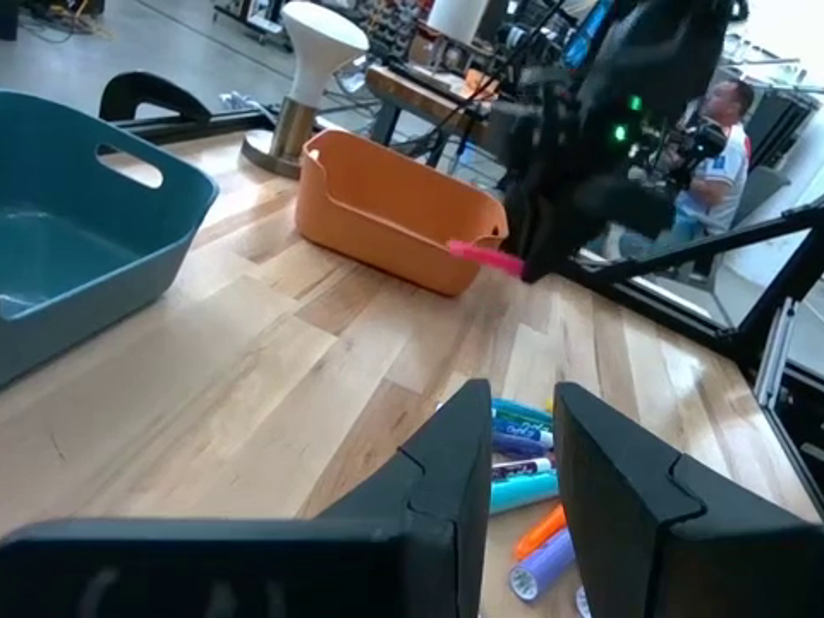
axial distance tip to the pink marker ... 367 mm
